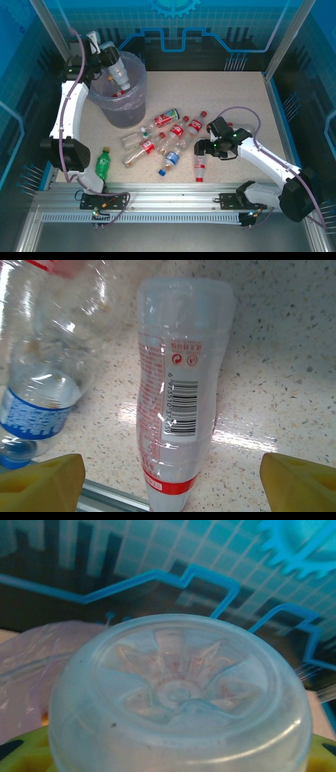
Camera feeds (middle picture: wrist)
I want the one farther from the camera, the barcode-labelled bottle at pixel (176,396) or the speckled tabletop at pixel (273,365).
the speckled tabletop
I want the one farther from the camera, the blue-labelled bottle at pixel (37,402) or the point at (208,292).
the blue-labelled bottle at pixel (37,402)
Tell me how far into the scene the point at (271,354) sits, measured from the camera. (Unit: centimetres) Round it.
14 centimetres
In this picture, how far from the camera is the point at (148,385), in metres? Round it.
0.12 metres
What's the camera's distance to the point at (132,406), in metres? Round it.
0.20 metres
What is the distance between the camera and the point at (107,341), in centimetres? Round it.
19 centimetres
